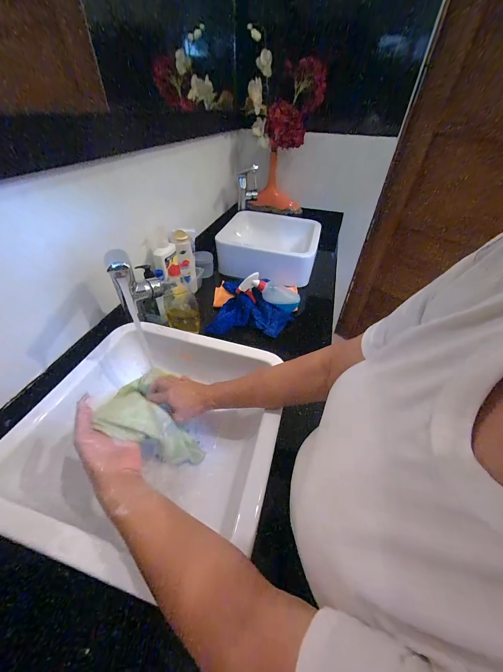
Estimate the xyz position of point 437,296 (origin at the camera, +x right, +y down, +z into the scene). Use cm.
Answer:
(17.7, -3.8, 24.1)

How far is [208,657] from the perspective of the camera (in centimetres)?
20.8

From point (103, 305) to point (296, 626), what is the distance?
2.135 feet

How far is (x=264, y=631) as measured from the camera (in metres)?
0.222

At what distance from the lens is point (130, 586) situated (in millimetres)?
274

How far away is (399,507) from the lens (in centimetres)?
16.2

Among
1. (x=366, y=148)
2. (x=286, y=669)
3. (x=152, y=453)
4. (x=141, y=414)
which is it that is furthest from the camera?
(x=366, y=148)

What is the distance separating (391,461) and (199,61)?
1.577 metres

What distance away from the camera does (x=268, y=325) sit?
2.641 feet

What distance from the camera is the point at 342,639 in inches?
6.25

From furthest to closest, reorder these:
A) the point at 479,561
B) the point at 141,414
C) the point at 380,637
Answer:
1. the point at 141,414
2. the point at 380,637
3. the point at 479,561

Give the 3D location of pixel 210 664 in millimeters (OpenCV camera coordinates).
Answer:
(-33, 266, 206)

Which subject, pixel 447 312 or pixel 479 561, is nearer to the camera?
pixel 479 561

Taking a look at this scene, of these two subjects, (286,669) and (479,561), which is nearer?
(479,561)

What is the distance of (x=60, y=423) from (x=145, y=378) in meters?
0.166

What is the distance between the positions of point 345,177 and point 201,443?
4.484ft

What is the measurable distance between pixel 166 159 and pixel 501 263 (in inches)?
45.61

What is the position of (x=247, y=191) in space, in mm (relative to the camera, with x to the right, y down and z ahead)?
(-19, -680, 1192)

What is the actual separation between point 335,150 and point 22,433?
1481 millimetres

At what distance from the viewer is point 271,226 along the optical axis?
1.149 meters

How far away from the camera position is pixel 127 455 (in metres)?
0.360

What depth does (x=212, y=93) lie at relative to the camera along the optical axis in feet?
3.362

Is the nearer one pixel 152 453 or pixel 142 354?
pixel 152 453
